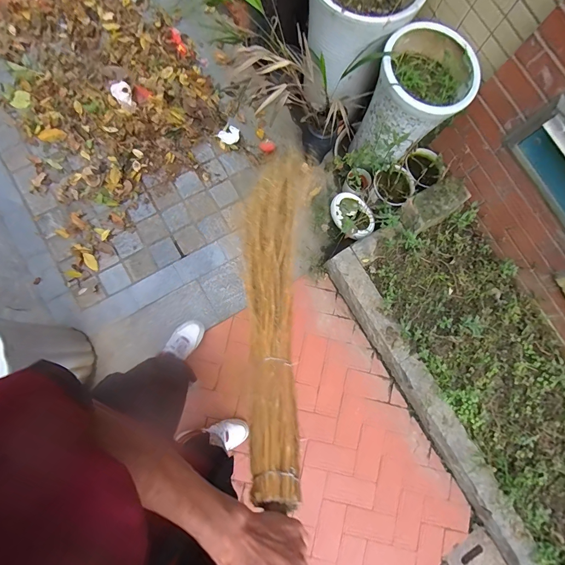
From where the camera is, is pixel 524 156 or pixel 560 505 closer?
pixel 524 156

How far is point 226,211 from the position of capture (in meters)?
1.353

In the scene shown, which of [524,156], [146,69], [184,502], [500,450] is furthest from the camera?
[146,69]

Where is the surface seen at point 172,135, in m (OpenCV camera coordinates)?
(-0.477, -0.638, 1.366)

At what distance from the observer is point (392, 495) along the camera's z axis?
1.206m

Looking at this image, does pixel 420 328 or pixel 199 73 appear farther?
pixel 199 73

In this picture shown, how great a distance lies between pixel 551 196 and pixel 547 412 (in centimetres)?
78.7

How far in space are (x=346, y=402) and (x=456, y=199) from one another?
34.60 inches

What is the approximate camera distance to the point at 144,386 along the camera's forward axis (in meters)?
0.692

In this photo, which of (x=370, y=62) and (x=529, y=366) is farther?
(x=529, y=366)

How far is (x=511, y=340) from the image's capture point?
1.205m

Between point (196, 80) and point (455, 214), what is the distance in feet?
4.132

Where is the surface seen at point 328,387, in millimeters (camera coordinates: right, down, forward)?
(183, 420, 1258)

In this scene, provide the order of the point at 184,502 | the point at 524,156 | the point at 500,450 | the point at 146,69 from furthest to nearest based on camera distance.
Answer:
the point at 146,69, the point at 500,450, the point at 524,156, the point at 184,502

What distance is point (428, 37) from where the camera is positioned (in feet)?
3.387

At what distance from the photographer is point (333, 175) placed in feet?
4.569

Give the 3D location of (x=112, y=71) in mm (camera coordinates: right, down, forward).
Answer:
(-744, -921, 1376)

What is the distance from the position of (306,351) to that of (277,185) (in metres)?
0.674

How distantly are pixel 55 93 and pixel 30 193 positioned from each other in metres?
0.461

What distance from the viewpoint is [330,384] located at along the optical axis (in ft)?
4.144

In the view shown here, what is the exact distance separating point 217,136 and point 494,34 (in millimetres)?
1015

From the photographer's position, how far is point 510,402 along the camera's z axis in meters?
1.138

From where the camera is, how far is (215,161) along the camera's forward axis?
1381 millimetres
